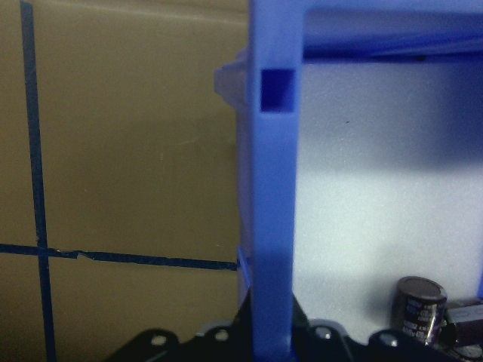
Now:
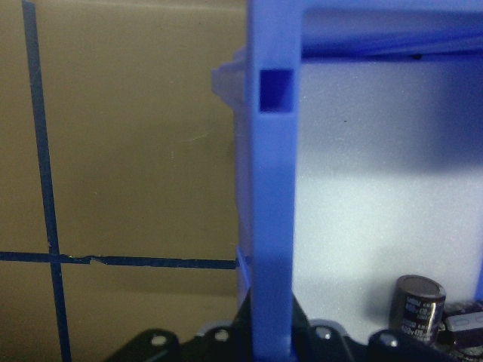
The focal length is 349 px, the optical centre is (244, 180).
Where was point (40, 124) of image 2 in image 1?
[33, 122]
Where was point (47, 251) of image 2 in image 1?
[35, 244]
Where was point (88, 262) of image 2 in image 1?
[75, 257]
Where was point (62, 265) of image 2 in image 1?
[49, 258]
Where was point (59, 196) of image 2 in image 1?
[49, 192]
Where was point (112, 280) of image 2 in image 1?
[98, 275]
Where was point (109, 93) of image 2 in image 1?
[103, 94]
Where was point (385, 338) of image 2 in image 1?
on the gripper
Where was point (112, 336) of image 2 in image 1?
[96, 329]
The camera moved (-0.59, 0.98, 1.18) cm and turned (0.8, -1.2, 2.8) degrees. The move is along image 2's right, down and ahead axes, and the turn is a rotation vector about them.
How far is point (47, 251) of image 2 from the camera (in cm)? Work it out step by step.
Match in image 1: (35, 244)
Lens distortion: small
Corrected for the turn = (35, 244) rotated by (-0.8, 1.2, -2.8) degrees = (48, 258)
Shift in y = 258 - 251 = 7 px, too small to triangulate
Estimated depth ≈ 34.5 cm
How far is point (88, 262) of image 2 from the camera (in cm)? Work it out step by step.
Match in image 1: (75, 257)
Lens distortion: small
Corrected for the turn = (75, 257) rotated by (-0.8, 1.2, -2.8) degrees = (87, 269)
Shift in y = 269 - 262 = 7 px, too small to triangulate
Estimated depth ≈ 35.0 cm
